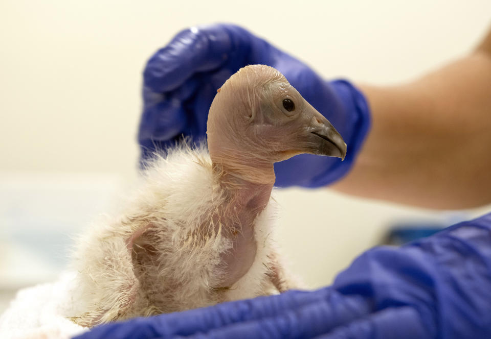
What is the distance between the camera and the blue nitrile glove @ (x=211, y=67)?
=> About 35.8 cm.
